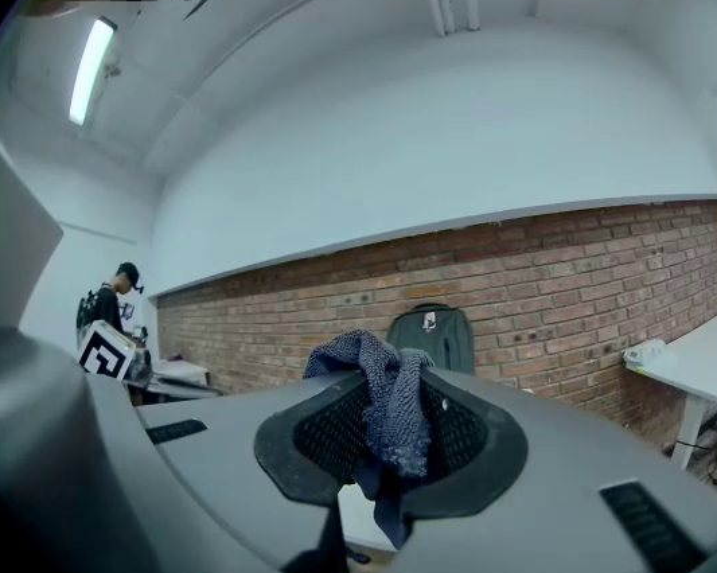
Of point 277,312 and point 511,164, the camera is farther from point 277,312.
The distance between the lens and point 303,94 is 94.6cm.
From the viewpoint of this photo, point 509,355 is 62.0cm away.
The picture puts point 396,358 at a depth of 9.7cm.
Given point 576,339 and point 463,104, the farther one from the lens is point 463,104.
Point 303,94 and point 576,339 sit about 187.5cm from each other.
